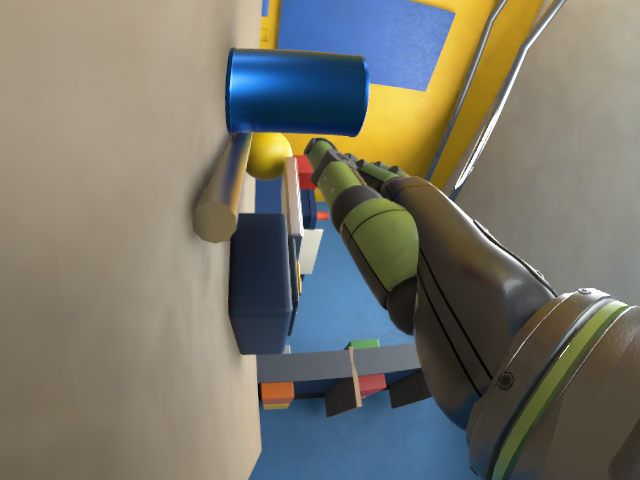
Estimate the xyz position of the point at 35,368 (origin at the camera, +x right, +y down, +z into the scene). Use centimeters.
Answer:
(-2.8, 1.3, 2.3)

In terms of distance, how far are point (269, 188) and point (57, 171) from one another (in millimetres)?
2810

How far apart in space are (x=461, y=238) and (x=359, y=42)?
9.872 feet

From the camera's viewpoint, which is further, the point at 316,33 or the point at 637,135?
the point at 316,33

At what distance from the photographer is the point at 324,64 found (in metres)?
0.190

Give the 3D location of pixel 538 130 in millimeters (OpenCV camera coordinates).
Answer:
(2070, -1038, 2558)

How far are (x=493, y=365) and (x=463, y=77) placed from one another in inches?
142.57

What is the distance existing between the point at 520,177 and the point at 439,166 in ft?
4.244

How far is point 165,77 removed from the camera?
6.6cm

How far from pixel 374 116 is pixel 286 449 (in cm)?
345.8

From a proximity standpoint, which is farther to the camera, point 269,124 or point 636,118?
point 636,118

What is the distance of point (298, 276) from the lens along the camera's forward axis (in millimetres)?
274

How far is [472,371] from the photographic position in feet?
0.217

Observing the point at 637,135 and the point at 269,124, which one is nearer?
the point at 269,124

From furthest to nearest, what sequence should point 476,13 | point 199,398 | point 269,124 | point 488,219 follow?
point 488,219
point 476,13
point 269,124
point 199,398

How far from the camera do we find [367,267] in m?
0.108

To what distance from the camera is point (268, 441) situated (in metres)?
2.718

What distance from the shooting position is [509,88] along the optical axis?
2301mm

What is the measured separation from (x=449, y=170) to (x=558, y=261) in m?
2.080

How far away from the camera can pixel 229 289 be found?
0.741ft

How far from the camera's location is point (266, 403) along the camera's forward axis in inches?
89.52

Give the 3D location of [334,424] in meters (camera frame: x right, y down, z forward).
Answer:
(0.141, 1.800, 2.898)

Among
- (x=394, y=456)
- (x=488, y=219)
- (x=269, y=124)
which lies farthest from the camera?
(x=488, y=219)
